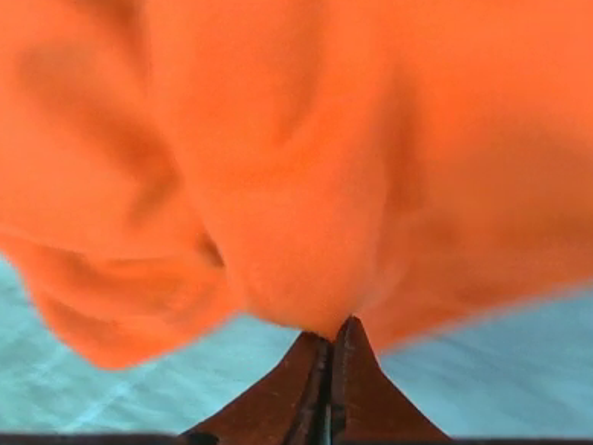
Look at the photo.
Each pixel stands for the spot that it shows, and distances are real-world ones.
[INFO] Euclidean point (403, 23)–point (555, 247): 7.5 centimetres
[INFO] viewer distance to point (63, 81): 13.6 centimetres
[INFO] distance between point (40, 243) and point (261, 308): 6.2 centimetres
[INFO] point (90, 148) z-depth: 14.3 centimetres
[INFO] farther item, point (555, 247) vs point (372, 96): Point (555, 247)
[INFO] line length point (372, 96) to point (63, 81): 6.8 centimetres
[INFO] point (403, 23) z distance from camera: 14.0 centimetres
